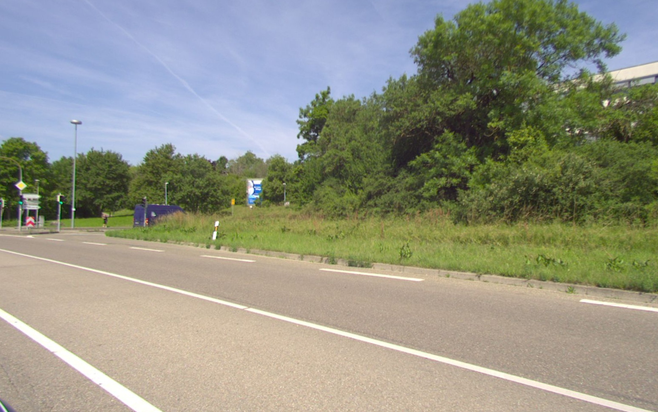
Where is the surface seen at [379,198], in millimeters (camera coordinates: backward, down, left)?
(-24623, -448, -2964)

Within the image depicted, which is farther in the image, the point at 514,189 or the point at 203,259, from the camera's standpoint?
the point at 514,189

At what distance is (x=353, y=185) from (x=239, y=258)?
15.3 m

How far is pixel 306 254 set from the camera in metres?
13.3

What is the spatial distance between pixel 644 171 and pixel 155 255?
56.6 feet

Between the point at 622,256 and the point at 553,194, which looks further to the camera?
the point at 553,194

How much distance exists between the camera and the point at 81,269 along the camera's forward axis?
12082 millimetres

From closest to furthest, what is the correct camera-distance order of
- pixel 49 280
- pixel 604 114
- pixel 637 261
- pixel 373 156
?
pixel 637 261 < pixel 49 280 < pixel 604 114 < pixel 373 156

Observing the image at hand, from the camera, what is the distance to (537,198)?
15.7 metres

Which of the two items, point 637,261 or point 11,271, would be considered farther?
point 11,271

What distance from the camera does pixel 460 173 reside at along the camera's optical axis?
20.0 meters

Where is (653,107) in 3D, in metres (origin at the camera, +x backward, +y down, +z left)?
(-19.26, -4.47, -15.17)

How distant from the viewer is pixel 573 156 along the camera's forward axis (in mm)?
15288

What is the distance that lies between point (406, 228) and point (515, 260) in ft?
18.5

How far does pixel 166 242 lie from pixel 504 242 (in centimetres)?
1666

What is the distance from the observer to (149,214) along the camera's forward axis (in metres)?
44.0

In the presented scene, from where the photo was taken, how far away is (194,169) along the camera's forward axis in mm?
69933

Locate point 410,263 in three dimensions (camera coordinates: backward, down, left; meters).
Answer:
(-10.30, 1.37, -1.99)

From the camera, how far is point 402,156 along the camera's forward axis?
28.9 m

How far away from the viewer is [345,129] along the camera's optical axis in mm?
33283

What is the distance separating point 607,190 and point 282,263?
37.6 ft

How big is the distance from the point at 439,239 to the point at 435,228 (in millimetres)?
1047

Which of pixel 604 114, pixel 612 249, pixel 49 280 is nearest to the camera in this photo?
pixel 612 249
